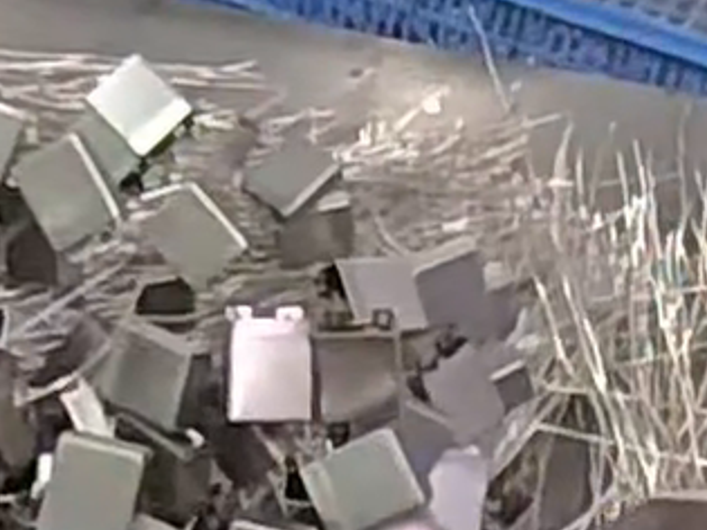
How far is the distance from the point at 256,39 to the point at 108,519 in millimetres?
876

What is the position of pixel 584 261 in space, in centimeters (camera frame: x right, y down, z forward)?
(14.5, -0.2, 95.7)

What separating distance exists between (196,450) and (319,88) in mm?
684

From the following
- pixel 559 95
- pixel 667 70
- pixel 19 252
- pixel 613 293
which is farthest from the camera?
pixel 667 70

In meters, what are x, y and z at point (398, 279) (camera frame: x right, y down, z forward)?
(0.015, 0.005, 0.498)

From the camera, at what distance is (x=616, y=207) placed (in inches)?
39.15

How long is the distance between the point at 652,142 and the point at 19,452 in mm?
695

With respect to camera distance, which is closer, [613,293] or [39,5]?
[613,293]

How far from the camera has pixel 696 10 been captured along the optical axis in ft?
4.34

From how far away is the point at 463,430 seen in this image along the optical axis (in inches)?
20.75

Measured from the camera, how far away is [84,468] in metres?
0.45

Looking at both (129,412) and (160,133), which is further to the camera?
(160,133)

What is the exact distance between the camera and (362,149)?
107.9cm

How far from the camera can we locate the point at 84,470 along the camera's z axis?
446 millimetres

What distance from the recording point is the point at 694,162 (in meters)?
1.07

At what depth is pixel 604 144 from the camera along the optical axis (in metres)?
1.03

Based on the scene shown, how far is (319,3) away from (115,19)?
0.19m

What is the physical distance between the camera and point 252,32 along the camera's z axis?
51.20 inches

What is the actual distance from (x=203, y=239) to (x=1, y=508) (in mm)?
118

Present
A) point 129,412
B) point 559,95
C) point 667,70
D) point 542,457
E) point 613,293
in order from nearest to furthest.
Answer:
point 129,412 → point 542,457 → point 613,293 → point 559,95 → point 667,70

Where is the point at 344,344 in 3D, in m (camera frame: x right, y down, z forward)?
(-0.003, 0.025, 0.476)

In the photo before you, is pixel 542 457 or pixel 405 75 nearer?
pixel 542 457

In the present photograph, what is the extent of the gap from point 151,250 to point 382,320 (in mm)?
102
